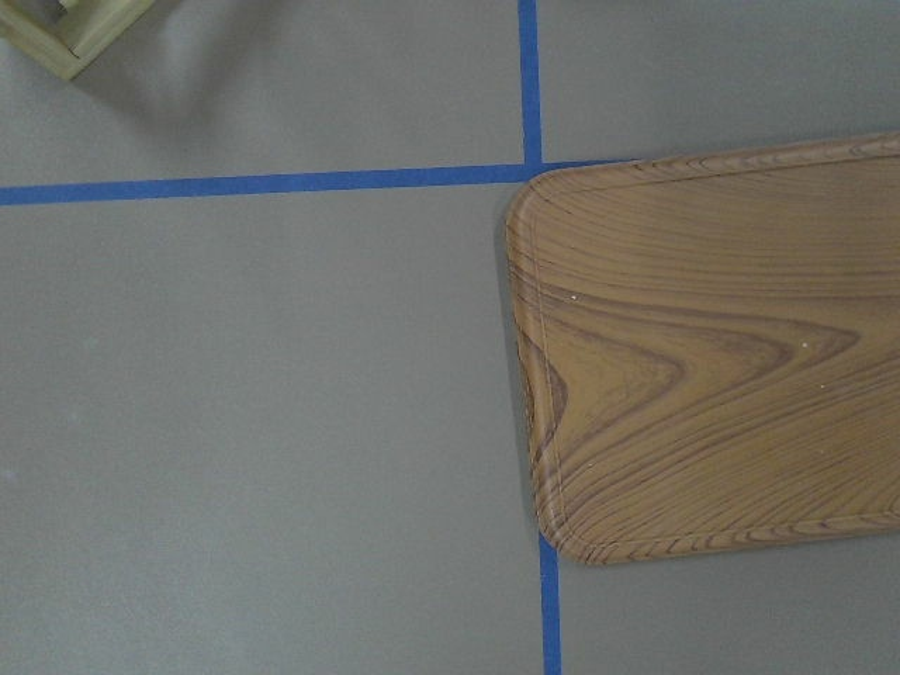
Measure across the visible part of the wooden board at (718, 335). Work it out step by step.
True size ~ 21.2 cm
Endpoints: (699, 156), (742, 546)
Size in the image = sqrt((742 - 699)**2 + (546 - 156)**2) = 392 px
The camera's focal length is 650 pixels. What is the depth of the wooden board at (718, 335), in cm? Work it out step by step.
Depth = focal length * true size / size in the image = 650 * 21.2 / 392 = 35.2 cm
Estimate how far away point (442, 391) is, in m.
0.365
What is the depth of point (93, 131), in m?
0.363
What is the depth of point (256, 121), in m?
0.363
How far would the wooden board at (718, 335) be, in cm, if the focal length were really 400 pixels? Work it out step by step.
Depth = focal length * true size / size in the image = 400 * 21.2 / 392 = 21.6 cm
